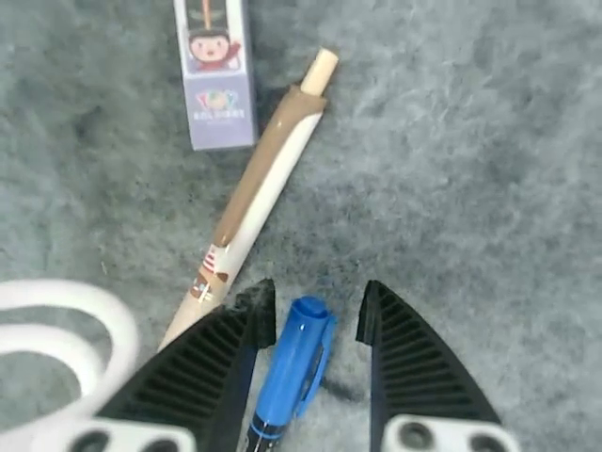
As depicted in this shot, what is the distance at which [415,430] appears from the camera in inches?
2.98

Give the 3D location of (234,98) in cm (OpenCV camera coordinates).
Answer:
(-2.0, -3.4, 11.3)

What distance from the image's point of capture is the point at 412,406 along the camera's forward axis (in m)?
0.09

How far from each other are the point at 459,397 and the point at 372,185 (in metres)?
0.07

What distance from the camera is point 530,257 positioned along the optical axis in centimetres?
13.3

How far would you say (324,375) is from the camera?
142mm

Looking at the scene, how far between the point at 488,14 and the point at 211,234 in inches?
4.08

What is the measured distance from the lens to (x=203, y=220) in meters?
0.14

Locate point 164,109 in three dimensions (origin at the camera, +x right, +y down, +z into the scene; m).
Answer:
(-0.045, -0.036, 0.131)

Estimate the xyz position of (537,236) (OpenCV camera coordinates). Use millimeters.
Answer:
(70, 3, 131)

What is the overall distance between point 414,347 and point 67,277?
0.11m

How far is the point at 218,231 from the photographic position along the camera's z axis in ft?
0.41

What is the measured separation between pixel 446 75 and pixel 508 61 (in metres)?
0.02

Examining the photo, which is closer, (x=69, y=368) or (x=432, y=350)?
(x=432, y=350)

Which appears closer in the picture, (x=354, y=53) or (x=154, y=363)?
(x=154, y=363)

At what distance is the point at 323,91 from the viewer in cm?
12.3

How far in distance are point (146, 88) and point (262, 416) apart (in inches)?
4.19

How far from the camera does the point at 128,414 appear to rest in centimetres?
7.9

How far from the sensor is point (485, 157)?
127 mm

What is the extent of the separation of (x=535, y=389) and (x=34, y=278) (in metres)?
0.17
